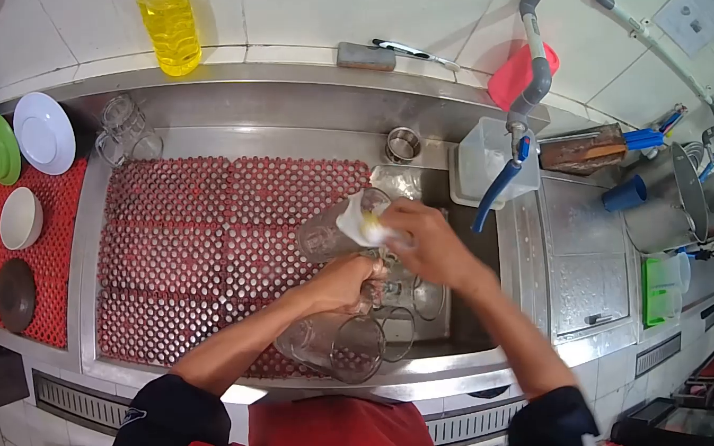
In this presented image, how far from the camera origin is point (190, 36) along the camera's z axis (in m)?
0.40

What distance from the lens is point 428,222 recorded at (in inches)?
14.30

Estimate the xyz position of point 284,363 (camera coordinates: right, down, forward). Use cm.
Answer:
(-13.0, 25.8, 55.2)

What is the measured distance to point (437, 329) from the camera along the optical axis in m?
0.84

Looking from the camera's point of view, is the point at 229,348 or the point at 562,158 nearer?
the point at 229,348

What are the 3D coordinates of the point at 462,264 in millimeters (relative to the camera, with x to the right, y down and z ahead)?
(119, 46, 352)

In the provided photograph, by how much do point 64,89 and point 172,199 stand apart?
0.36 m

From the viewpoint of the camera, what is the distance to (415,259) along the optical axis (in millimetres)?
369

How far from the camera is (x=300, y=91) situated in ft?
1.80

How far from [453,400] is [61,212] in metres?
1.61

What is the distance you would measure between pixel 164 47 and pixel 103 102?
0.667 ft

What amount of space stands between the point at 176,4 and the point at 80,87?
1.007 ft

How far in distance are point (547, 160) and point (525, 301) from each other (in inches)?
14.00

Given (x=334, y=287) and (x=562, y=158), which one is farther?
(x=562, y=158)

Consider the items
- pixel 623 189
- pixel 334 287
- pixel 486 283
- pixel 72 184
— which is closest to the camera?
pixel 486 283

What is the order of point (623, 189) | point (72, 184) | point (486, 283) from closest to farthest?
1. point (486, 283)
2. point (72, 184)
3. point (623, 189)

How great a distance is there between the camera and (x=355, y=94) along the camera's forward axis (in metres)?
0.56

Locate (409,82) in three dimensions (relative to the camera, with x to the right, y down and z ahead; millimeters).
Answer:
(97, -252, 546)

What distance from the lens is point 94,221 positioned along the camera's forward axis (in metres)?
0.52

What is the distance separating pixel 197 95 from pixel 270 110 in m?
0.15

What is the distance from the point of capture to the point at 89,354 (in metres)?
0.46

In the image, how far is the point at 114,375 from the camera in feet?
1.52

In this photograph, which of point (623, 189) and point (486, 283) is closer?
point (486, 283)
